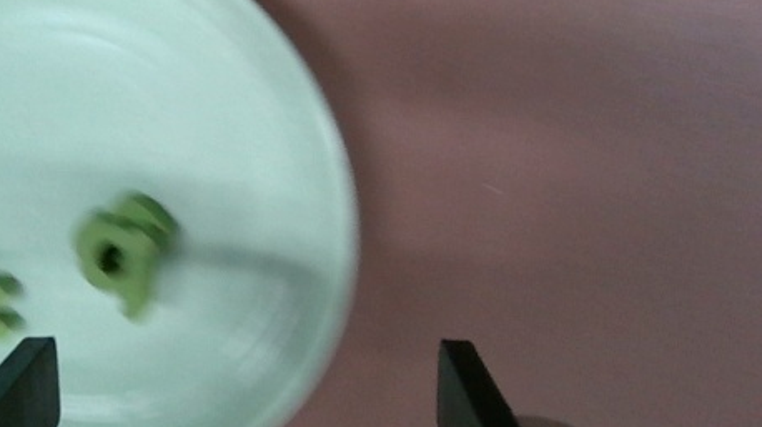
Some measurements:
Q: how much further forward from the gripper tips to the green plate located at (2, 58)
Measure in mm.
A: Around 53 millimeters to go.
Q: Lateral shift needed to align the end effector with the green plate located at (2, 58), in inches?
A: Estimate: 3.3 inches left.
